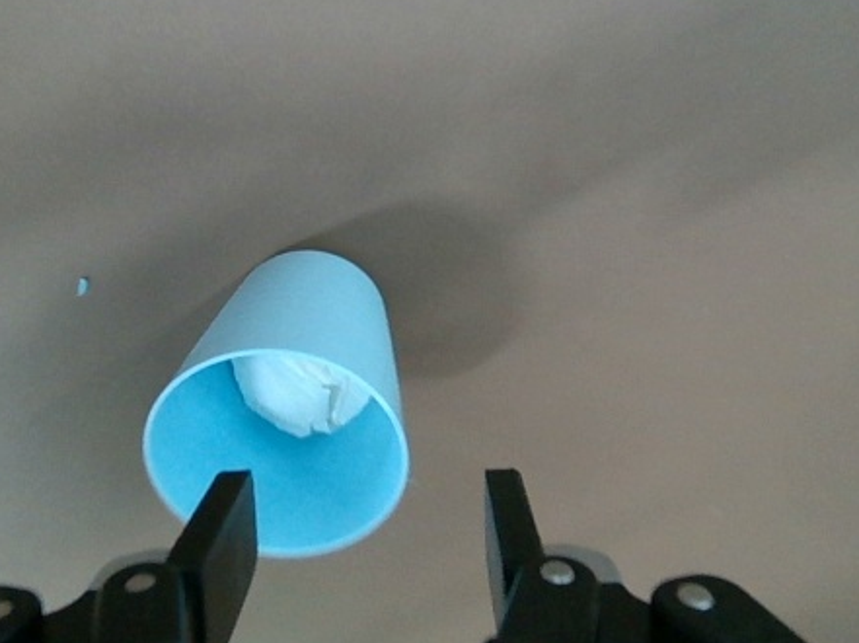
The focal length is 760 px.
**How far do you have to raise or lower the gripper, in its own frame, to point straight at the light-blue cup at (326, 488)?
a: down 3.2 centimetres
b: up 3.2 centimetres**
a

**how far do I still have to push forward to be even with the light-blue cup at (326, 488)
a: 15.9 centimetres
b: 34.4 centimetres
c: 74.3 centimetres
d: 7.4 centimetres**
d

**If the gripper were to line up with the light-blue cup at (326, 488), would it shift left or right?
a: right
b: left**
b

